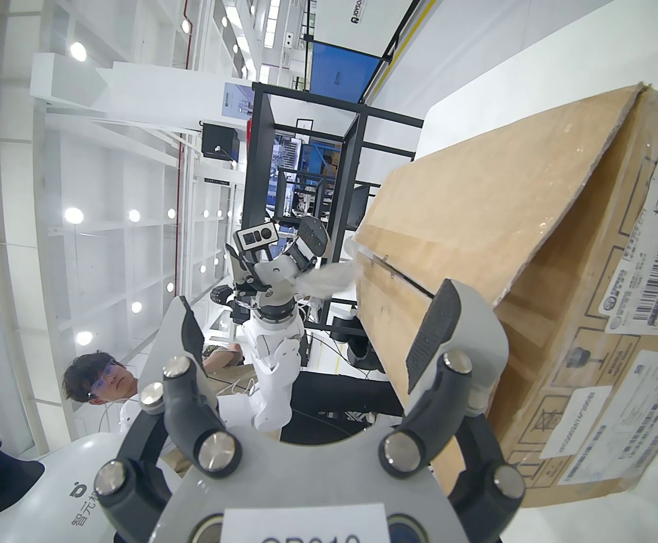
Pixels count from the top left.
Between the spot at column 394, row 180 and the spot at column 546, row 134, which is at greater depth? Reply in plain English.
The spot at column 394, row 180 is further.
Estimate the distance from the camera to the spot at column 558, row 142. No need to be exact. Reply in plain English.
Around 112 millimeters.
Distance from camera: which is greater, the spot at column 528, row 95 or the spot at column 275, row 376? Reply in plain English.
It's the spot at column 275, row 376.
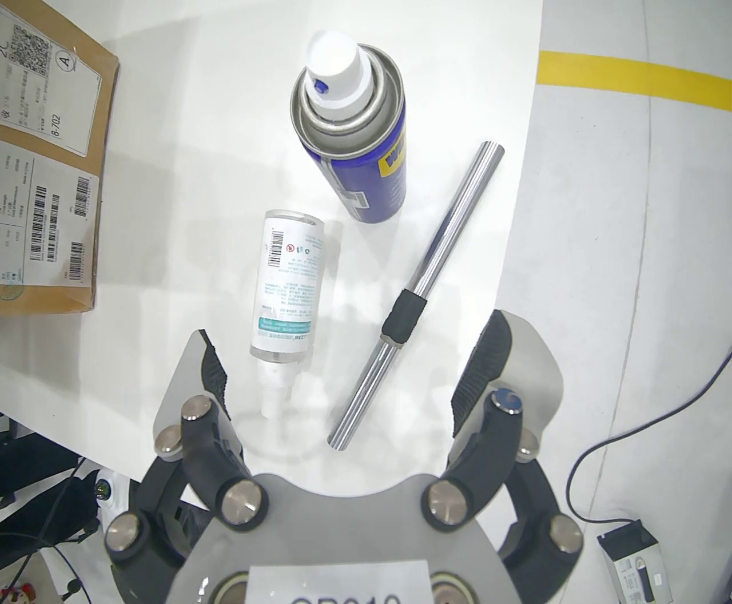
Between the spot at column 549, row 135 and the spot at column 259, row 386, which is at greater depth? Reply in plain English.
The spot at column 549, row 135 is further.
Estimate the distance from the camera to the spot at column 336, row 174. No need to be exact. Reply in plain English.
Around 117 millimeters.
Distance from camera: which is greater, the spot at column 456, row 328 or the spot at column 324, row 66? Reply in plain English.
It's the spot at column 456, row 328.
